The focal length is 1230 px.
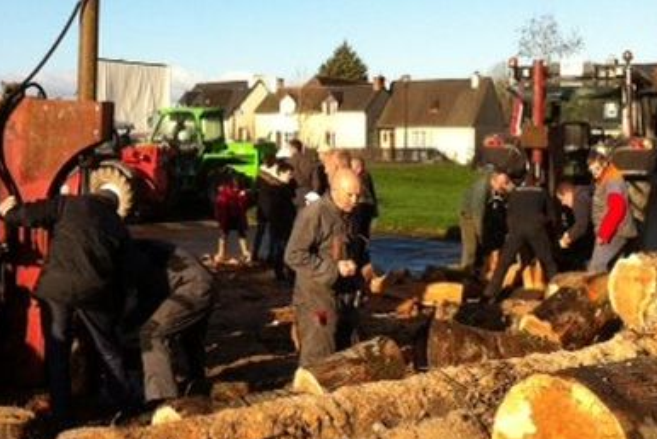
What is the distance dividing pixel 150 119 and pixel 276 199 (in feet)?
55.2

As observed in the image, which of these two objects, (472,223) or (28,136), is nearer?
(28,136)

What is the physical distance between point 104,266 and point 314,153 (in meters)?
7.76

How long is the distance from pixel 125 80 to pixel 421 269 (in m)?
19.2

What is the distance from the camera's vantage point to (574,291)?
365 inches

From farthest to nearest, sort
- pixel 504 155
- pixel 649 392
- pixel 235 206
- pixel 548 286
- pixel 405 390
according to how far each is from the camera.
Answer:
pixel 235 206 > pixel 504 155 > pixel 548 286 > pixel 405 390 > pixel 649 392

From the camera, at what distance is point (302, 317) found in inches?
302

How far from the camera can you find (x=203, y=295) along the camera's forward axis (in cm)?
746

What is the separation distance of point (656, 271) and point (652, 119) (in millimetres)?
6810

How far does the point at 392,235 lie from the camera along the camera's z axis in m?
21.8

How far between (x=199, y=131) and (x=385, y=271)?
1112cm

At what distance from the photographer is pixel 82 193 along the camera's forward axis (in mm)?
7889

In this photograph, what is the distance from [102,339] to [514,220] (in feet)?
17.2

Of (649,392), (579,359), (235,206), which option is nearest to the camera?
(649,392)

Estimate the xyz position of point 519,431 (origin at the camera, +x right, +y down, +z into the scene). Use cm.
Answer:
(64, 71, 417)

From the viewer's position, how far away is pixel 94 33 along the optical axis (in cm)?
762

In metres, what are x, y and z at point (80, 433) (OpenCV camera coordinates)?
(-0.96, 0.83, 4.76)

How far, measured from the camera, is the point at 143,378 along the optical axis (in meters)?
7.70

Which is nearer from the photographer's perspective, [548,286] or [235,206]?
[548,286]

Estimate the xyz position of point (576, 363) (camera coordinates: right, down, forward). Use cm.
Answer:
(138, 80, 693)

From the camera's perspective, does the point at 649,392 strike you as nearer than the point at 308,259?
Yes

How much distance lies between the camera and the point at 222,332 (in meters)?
10.8

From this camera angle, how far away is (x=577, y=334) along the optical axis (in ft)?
29.2
